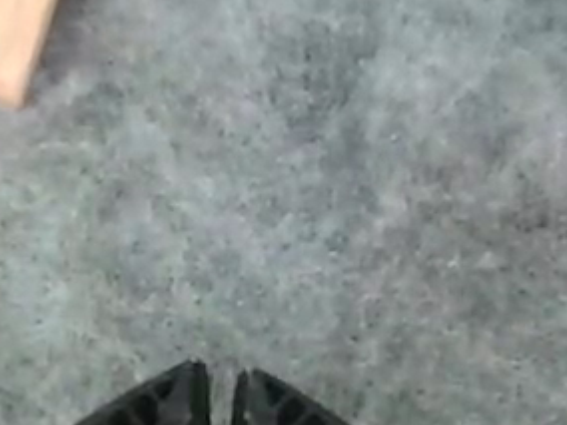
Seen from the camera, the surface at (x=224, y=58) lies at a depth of 139 mm.
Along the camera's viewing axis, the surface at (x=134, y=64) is 136 mm out.
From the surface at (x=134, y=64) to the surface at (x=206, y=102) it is 12 mm.
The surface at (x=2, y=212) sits 129 mm from the camera.
